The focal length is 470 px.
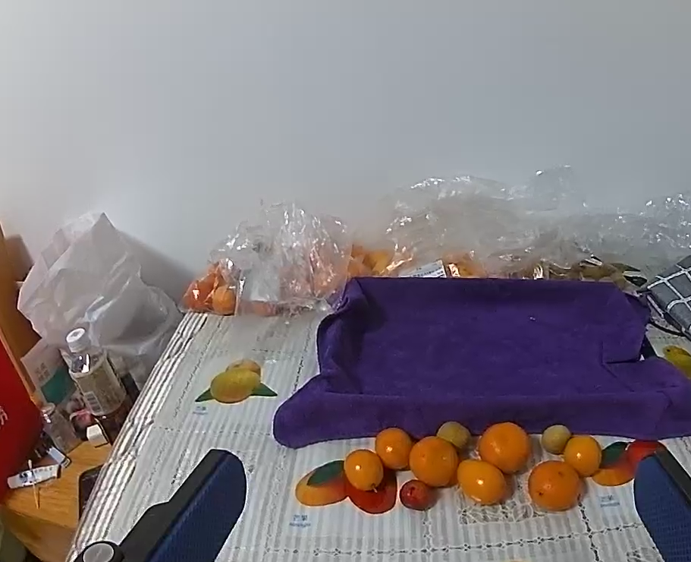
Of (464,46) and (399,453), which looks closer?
(399,453)

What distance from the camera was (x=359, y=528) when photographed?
31.5 centimetres

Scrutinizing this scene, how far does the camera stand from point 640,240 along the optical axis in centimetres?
49.0

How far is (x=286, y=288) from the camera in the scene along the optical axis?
56.4cm

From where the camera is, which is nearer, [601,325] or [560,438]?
[560,438]

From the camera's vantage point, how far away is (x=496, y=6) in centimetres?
50.4

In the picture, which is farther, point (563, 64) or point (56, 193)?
point (56, 193)

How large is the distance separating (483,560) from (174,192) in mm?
645

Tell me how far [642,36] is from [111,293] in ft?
2.665

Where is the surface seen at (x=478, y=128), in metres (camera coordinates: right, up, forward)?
(0.171, 0.207, 0.583)

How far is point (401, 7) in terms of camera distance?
1.722 feet

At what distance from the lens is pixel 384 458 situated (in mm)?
351

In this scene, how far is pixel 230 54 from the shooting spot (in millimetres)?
583

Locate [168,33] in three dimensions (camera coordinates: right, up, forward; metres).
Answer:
(-0.272, 0.355, 0.574)

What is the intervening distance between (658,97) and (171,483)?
747mm

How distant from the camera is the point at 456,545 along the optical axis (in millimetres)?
289

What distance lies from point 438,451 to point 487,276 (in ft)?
0.905

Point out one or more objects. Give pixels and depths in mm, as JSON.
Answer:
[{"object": "small red fruit", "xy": [416, 494], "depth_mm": 317}, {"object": "purple towel tray", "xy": [487, 355], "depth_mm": 466}, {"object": "fruit-print tablecloth", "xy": [373, 560], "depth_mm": 289}]
